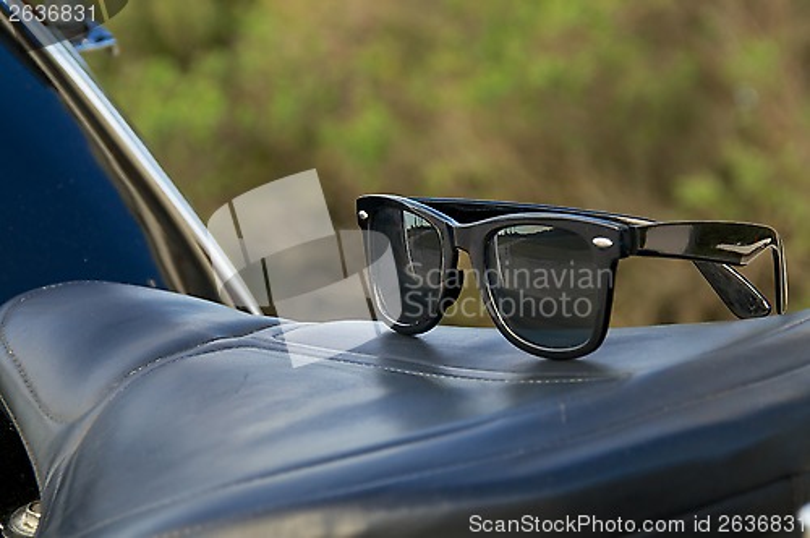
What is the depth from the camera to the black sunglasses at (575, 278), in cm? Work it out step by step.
Edge pixels: (366, 265), (786, 300)
True size across the line of sight ≈ 12.7 cm
Size in the image = √((786 − 366)² + (300 − 265)²) = 421 px
Focal length ≈ 3390 px
Depth = focal length × true size ÷ size in the image = 3390 × 12.7 ÷ 421 = 102.3 cm
